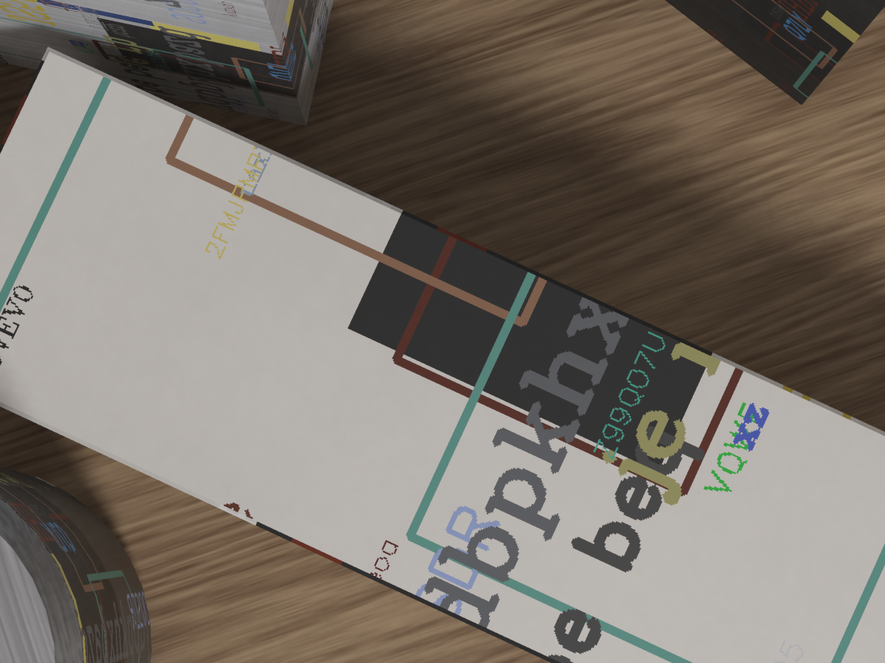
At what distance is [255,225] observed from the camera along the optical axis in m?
0.482

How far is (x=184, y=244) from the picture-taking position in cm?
48.1

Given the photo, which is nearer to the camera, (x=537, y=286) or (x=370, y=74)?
(x=537, y=286)

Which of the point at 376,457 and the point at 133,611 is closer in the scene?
the point at 376,457

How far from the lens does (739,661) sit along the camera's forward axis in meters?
0.475

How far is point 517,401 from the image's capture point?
479 millimetres

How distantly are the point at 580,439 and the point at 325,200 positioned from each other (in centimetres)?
6.4

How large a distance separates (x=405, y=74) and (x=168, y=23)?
0.331ft

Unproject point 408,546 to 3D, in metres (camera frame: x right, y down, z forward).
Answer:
(-0.006, 0.039, 0.477)

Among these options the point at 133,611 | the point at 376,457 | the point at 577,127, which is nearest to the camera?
the point at 376,457

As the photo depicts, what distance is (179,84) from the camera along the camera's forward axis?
1.735 ft

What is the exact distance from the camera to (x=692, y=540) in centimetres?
47.7

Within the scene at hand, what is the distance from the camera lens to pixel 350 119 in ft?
1.808

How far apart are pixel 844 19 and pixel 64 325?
0.498 ft

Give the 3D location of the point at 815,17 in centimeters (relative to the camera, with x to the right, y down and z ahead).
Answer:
(6.9, -5.8, 48.3)

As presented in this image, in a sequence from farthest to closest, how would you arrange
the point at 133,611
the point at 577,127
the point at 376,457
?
the point at 577,127 → the point at 133,611 → the point at 376,457

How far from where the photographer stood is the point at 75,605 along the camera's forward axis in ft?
1.444

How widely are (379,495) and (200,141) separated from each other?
7.3cm

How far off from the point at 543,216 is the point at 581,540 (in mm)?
96

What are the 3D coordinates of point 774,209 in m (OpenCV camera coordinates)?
(0.070, -0.026, 0.550)

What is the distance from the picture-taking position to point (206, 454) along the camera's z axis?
478 mm

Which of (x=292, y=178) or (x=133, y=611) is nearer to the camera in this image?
(x=292, y=178)
